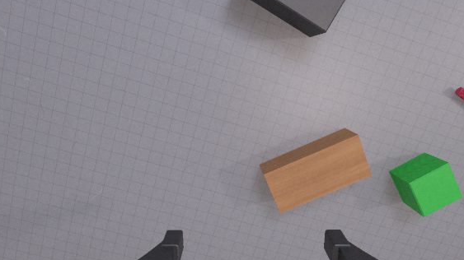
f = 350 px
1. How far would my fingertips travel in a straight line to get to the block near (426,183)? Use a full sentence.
From the fingertips, the distance to the block near (426,183) comes to 151 mm.
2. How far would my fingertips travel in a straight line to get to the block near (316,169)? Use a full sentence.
From the fingertips, the distance to the block near (316,169) comes to 96 mm.
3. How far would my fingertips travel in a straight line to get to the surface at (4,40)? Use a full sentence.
From the fingertips, the distance to the surface at (4,40) comes to 219 mm.
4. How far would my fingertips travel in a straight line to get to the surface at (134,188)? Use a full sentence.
From the fingertips, the distance to the surface at (134,188) comes to 134 mm.
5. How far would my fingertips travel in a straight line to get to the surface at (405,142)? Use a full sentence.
From the fingertips, the distance to the surface at (405,142) comes to 169 mm.
